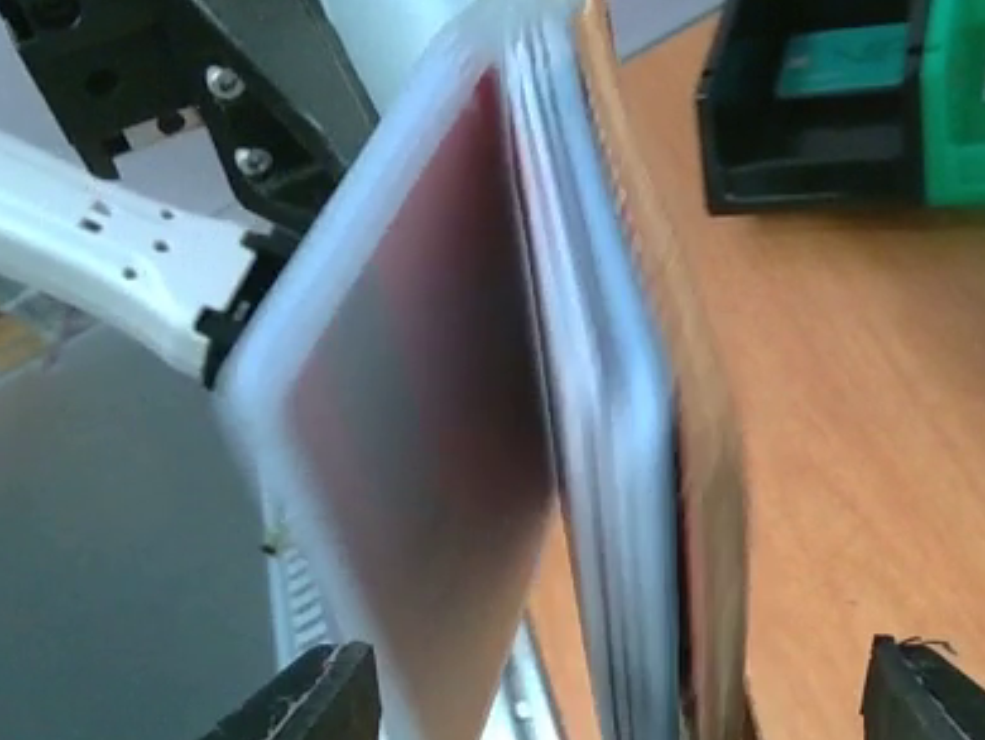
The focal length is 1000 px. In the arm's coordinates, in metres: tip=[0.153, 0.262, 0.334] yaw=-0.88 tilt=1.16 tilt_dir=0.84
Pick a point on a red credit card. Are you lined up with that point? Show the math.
Red credit card: pixel (433, 440)
Going straight down, the gripper lands: below the picture
Gap right in the picture ≈ -0.015 m
Gap up in the picture ≈ 0.023 m
Picture right, in the arm's axes = (cos(yaw), sin(yaw)) = (cos(-0.88), sin(-0.88)) = (0.637, -0.771)
Picture up, in the arm's axes = (-sin(yaw), cos(yaw)) = (0.771, 0.637)
Move = gap right * picture right + gap up * picture up = -0.015 * (0.637, -0.771) + 0.023 * (0.771, 0.637) = (0.008, 0.026) m
Target = tip + move = (0.153, 0.262) + (0.008, 0.026) = (0.161, 0.288) m
Length of the move = sqrt(0.008^2 + 0.026^2) = 0.027 m
Lined up (within 0.02 m)? 0.027 >= 0.02, so no
